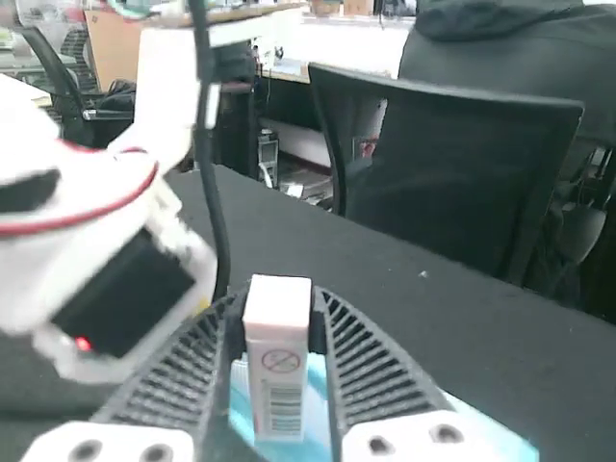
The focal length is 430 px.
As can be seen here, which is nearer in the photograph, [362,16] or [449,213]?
[449,213]

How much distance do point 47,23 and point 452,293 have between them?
3.202 meters

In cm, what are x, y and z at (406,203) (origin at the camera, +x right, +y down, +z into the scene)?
(15.9, -4.9, 76.4)

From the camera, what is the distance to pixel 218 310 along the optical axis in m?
0.120

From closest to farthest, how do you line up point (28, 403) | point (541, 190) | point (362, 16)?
point (28, 403) < point (541, 190) < point (362, 16)

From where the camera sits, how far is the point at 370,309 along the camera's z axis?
38.9cm

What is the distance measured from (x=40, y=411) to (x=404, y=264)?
334 mm

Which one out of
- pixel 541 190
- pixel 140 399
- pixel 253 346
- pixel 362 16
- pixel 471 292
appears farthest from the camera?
pixel 362 16

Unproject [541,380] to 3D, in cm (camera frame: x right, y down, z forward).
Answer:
(16.9, 11.3, 32.8)

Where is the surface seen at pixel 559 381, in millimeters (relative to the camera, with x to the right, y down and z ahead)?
(184, 114, 329)

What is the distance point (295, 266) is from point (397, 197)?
37.9 centimetres

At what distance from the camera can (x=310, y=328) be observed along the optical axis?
12.6 centimetres

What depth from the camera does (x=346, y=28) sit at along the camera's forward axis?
7.080 feet

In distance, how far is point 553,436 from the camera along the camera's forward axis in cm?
28.8

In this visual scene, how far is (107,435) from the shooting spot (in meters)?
0.073

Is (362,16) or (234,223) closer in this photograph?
(234,223)

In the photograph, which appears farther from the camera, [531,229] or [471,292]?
[531,229]

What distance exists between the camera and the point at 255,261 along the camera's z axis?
0.445m

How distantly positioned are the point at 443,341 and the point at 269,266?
181 mm

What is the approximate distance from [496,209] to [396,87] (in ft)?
0.813

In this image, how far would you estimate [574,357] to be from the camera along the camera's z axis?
0.352 metres

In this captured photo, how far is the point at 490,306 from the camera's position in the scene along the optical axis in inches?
15.79

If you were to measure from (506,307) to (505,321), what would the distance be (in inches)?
0.87
